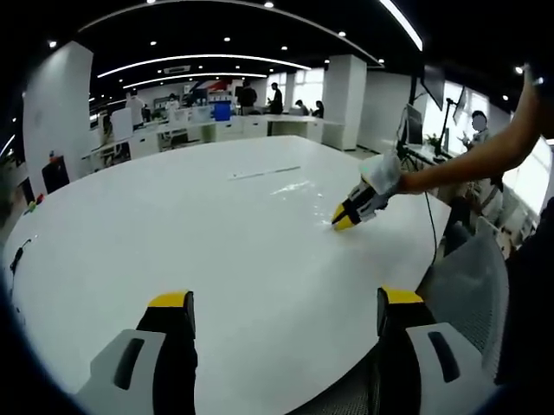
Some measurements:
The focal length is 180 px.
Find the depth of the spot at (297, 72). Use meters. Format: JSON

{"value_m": 5.415}

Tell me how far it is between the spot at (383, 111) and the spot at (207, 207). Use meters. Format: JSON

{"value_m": 5.311}

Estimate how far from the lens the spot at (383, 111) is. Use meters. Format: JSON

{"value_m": 3.969}

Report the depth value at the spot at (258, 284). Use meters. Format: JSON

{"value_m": 0.271}

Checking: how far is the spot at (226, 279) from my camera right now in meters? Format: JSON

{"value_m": 0.272}

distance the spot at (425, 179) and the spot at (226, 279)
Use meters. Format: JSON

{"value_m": 0.401}

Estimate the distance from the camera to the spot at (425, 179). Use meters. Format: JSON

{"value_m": 0.268}

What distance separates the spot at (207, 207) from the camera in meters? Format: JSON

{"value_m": 0.447}

